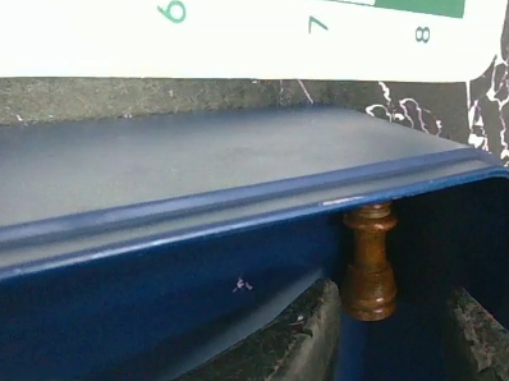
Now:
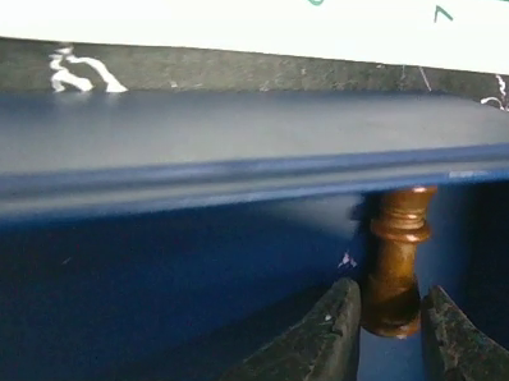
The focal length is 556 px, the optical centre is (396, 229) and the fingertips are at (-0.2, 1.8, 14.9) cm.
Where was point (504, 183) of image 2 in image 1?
[387, 202]
